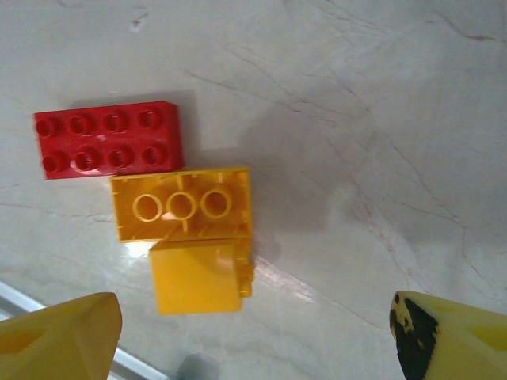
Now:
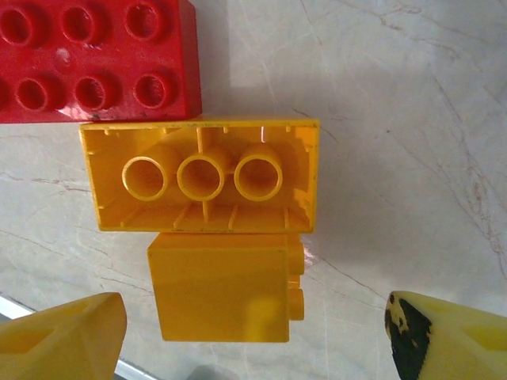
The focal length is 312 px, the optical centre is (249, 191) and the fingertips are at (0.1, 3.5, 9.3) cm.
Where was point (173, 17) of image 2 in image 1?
[163, 115]
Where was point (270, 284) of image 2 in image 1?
[226, 270]
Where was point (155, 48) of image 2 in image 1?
[154, 132]
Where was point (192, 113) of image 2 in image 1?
[175, 167]
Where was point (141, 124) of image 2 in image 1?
[145, 175]
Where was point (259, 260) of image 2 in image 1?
[217, 254]
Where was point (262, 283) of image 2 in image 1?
[220, 269]
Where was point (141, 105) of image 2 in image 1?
[145, 164]
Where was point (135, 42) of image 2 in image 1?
[142, 129]
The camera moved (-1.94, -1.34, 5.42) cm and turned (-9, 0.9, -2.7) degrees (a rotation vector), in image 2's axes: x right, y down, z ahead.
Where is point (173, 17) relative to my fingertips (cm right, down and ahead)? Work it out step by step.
In image 1: (163, 115)
Lens distortion: small
Without the rotation = (163, 115) rotated by (9, -0.9, 2.7) degrees = (158, 56)
Shift in y = 56 - 17 = 39 px
Pixels from centre = 56 - 191 = -135 px
Depth = (focal length * move down - pixels from centre * move ahead) / shift = (312 * (-1.34) - (-135) * 5.42) / 39 = (-418.08 - (-731.7)) / 39 = 313.62 / 39 = 8.0 cm
Right of the camera = (x - centre x) * depth / focal length = (173 - 249) * 8.0 / 312 = -1.9 cm
Down from the camera = (y - centre y) * depth / focal length = (17 - 191) * 8.0 / 312 = -4.5 cm
From the fingertips = (right, down, depth) - fingertips = (-1.9, -4.5, 8.0) - (0.1, 3.5, 9.3) = (-2.0, -8.0, -1.3) cm
Would the fingertips close on that exact spot? no
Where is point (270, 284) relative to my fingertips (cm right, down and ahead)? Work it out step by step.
In image 1: (226, 270)
Lens distortion: small
Without the rotation = (226, 270) rotated by (9, -0.9, 2.7) degrees = (219, 218)
Shift in y = 218 - 284 = -66 px
Pixels from centre = 218 - 191 = 27 px
Depth = (focal length * move down - pixels from centre * move ahead) / shift = (312 * (-1.34) - 27 * 5.42) / (-66) = (-418.08 - 146.34) / (-66) = -564.42 / (-66) = 8.6 cm
Right of the camera = (x - centre x) * depth / focal length = (270 - 249) * 8.6 / 312 = 0.6 cm
Down from the camera = (y - centre y) * depth / focal length = (284 - 191) * 8.6 / 312 = 2.6 cm
From the fingertips = (right, down, depth) - fingertips = (0.6, 2.6, 8.6) - (0.1, 3.5, 9.3) = (0.5, -0.9, -0.7) cm
Would the fingertips close on that exact spot? maybe
